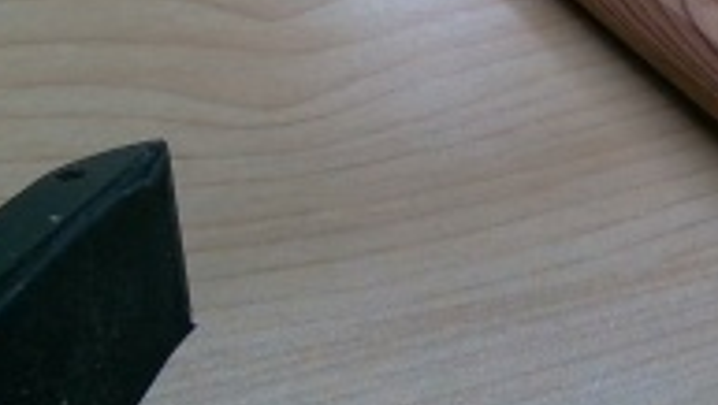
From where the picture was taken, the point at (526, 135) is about fifteen centimetres away.
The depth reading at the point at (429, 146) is fifteen centimetres.
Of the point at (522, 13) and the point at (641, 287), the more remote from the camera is the point at (522, 13).
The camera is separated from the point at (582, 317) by thirteen centimetres.
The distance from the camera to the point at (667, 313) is thirteen centimetres.
